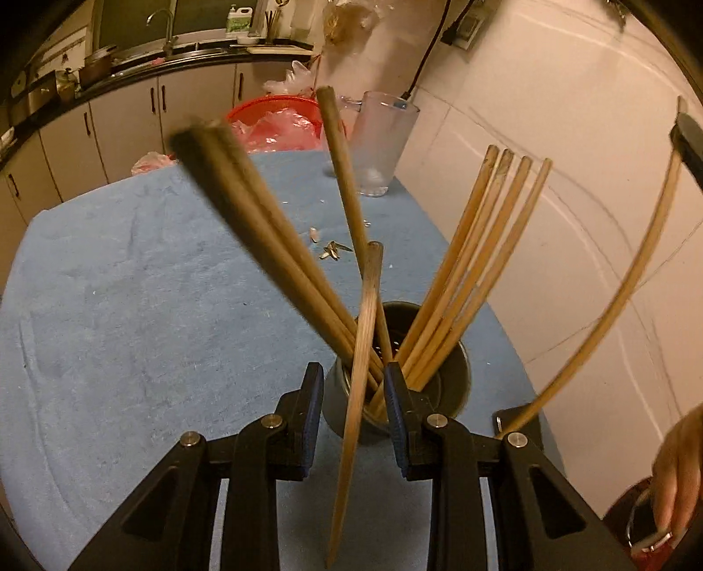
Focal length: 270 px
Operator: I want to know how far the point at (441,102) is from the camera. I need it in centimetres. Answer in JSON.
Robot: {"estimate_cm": 40}
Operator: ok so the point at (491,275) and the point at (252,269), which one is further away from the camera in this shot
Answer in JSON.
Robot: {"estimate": "point at (252,269)"}
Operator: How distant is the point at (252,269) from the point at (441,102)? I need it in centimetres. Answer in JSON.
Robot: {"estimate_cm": 48}
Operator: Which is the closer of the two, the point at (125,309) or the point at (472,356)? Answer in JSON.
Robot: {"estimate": "point at (125,309)"}
